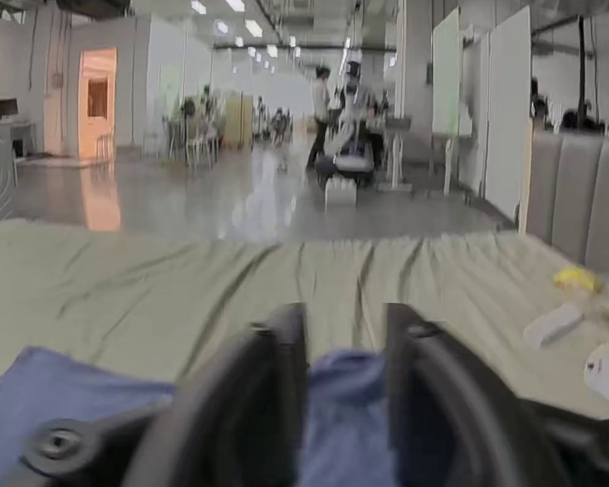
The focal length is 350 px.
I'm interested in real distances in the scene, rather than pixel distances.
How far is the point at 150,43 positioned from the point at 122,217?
4.807 metres

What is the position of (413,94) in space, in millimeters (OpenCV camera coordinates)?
(1787, -2417, 5135)

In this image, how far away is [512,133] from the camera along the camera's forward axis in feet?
8.054

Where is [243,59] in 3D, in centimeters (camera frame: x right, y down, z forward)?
(-142.3, -387.9, 671.3)

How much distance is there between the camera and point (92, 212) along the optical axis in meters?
3.184

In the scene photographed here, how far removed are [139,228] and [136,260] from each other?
7.314 ft

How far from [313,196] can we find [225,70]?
4702 millimetres

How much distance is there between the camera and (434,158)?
5.136 m

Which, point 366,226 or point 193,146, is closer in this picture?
point 366,226

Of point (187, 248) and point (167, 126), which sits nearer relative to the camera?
point (187, 248)

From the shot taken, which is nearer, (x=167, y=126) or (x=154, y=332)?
(x=154, y=332)

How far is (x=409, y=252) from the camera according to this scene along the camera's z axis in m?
0.957

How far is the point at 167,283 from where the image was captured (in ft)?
2.536

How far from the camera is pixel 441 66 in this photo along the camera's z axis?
3.700 meters

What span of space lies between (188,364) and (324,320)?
262 mm

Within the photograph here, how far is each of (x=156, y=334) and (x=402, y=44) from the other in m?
5.892

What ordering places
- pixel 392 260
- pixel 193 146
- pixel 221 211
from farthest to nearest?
1. pixel 193 146
2. pixel 221 211
3. pixel 392 260

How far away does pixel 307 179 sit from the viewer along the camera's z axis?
15.269ft

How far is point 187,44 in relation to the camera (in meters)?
6.721

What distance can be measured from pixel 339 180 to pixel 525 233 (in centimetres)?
279.4

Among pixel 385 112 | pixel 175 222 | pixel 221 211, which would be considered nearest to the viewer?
pixel 175 222

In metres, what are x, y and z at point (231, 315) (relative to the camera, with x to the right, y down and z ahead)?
(-0.141, 0.144, 0.669)

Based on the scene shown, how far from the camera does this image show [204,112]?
6.349m
